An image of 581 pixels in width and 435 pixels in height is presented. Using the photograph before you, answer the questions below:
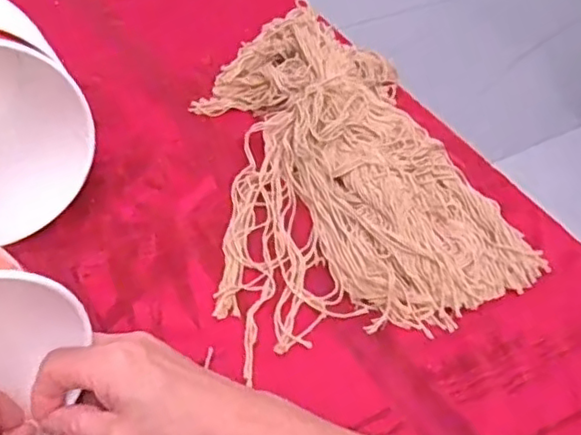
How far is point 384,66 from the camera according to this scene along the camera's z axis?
690 millimetres

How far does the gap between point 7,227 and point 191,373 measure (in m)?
0.220

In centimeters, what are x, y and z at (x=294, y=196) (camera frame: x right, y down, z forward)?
(0.3, -1.8, 55.1)

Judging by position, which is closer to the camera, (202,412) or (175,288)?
(202,412)

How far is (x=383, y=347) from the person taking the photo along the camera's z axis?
18.10 inches

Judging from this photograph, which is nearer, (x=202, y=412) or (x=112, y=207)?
(x=202, y=412)

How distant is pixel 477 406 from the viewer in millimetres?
435

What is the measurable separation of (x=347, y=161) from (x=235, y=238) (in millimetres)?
128

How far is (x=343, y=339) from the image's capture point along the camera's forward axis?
458 millimetres

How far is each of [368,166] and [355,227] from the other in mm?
69

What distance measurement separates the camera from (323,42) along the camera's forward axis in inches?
25.16

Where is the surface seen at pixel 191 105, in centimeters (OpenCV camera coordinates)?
(-9.9, -11.2, 63.0)

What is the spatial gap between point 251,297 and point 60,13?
17.08 inches

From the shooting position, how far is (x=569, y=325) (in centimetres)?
48.6

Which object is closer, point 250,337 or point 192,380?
point 192,380

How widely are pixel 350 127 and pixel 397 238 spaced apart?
0.133m

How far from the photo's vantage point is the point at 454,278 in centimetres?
48.7

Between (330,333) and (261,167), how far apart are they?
176 millimetres

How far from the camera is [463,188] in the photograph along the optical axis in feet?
1.824

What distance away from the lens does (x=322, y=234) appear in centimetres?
51.7

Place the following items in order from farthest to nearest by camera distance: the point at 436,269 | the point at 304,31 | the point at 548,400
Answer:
1. the point at 304,31
2. the point at 436,269
3. the point at 548,400

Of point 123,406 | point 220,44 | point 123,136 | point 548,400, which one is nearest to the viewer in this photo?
point 123,406

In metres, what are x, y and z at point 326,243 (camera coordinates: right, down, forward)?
(0.029, 0.021, 0.511)
